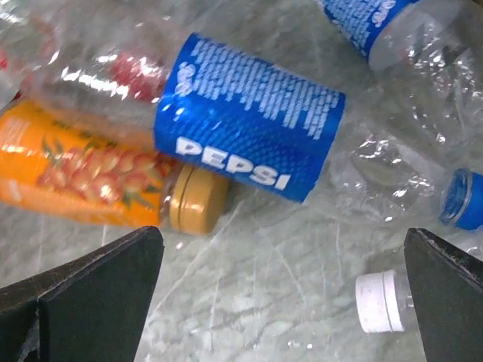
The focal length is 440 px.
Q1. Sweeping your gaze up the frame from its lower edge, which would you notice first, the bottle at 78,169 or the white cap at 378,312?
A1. the white cap

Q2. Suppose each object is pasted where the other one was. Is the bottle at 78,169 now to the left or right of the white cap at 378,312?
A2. right

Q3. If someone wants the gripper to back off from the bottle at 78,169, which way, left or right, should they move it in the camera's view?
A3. right

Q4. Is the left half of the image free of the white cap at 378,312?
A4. yes

